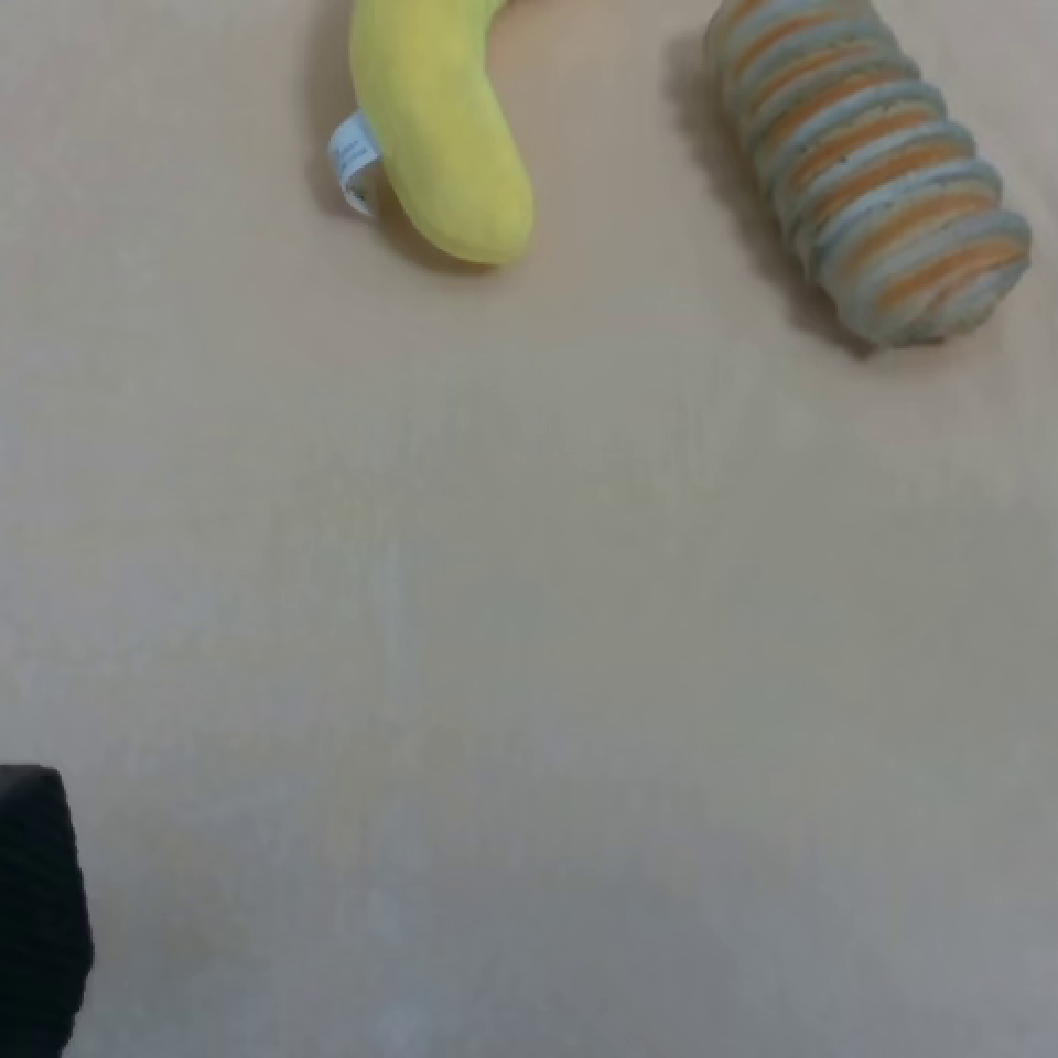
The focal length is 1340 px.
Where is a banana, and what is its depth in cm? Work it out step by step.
Location: (457, 175)
Edge pixels: (375, 140), (506, 121)
Apparent span = sqrt((506 - 375)^2 + (140 - 121)^2) = 132 px
Real span: about 4.2 cm
Distance from the camera = focal length * real span / apparent span = 1340 * 4.2 / 132 = 42.6 cm
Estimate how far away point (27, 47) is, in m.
0.488
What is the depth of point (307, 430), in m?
0.412
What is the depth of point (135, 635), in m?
0.380
